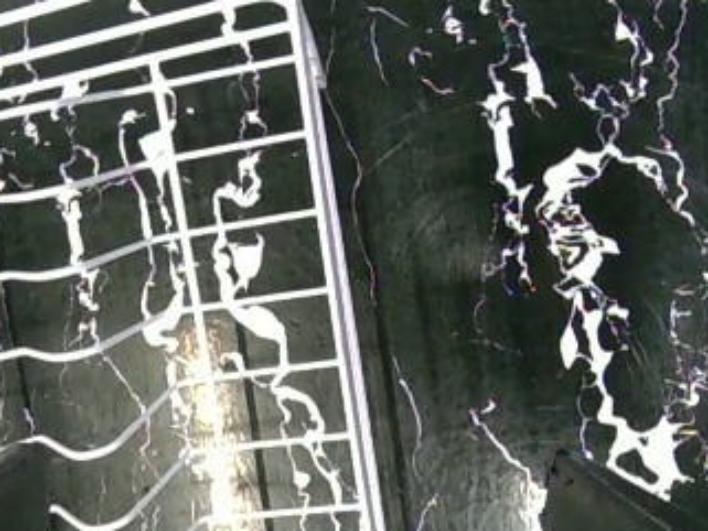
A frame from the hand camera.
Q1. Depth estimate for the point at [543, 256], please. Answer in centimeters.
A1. Approximately 35.1 centimetres.

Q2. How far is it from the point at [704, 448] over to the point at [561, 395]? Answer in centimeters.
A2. Approximately 5.8 centimetres.

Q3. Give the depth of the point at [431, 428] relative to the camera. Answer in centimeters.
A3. Approximately 36.0 centimetres.

